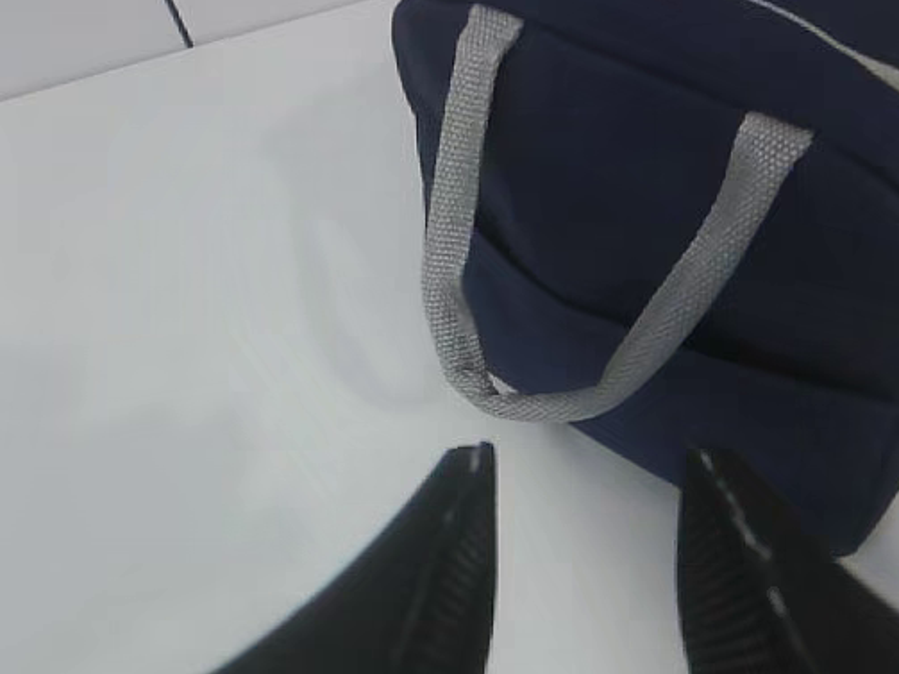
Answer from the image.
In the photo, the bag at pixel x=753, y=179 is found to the right of the gripper.
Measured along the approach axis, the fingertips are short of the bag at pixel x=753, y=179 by 11.5 cm.
